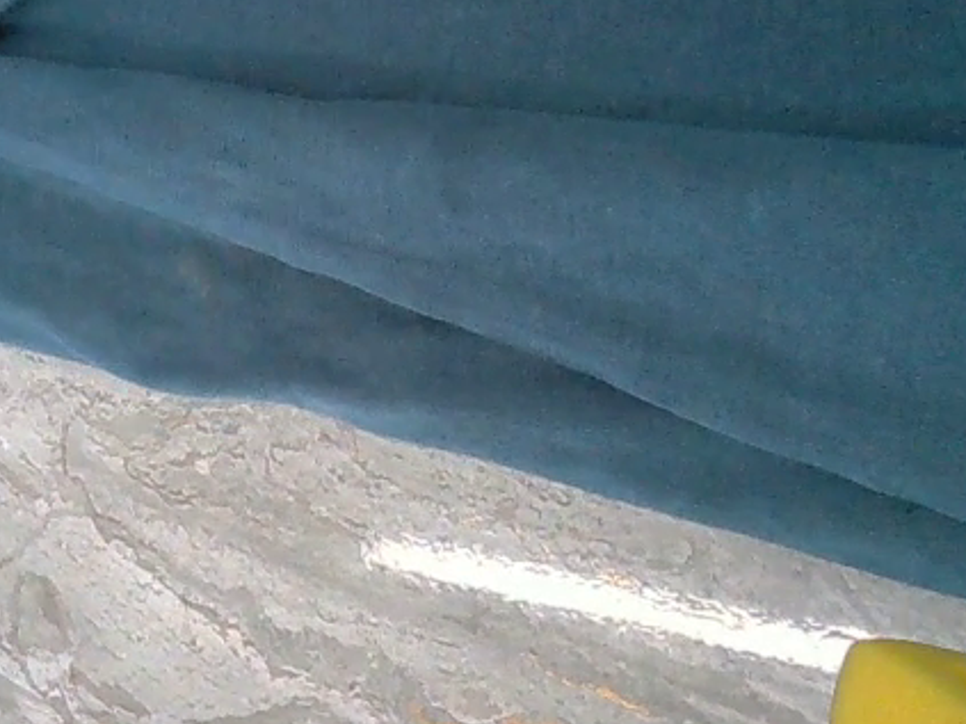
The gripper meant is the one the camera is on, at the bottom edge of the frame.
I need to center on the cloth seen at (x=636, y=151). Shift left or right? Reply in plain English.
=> Relative to the gripper, the cloth seen at (x=636, y=151) is on the right.
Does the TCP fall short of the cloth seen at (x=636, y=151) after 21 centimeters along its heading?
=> no
